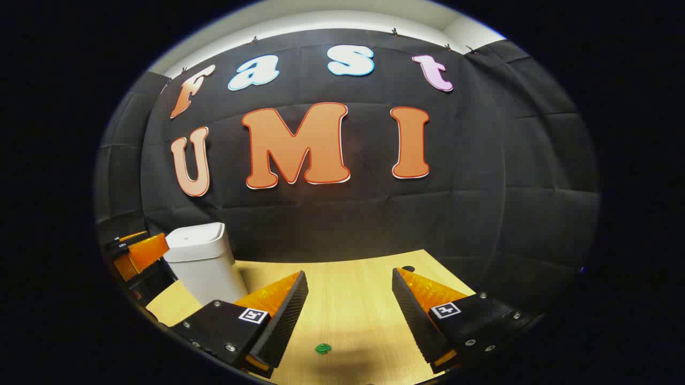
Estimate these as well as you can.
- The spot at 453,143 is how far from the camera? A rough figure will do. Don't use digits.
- fifty-eight centimetres
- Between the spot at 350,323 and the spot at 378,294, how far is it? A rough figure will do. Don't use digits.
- fourteen centimetres
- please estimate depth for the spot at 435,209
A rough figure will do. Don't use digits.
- sixty-three centimetres
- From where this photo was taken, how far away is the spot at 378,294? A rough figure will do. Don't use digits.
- forty-one centimetres
